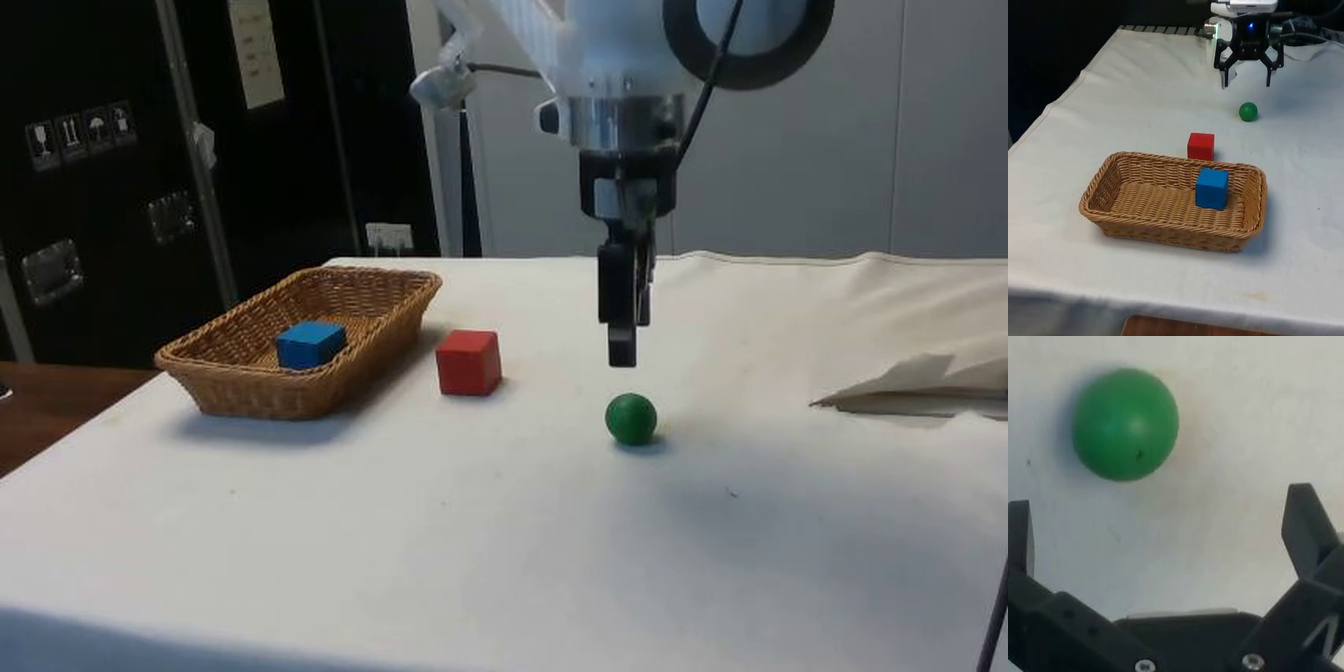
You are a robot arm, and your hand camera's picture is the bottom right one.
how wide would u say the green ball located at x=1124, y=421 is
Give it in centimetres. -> Maybe 4.3 centimetres.
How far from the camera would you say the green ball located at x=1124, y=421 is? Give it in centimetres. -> It's about 28.0 centimetres away.
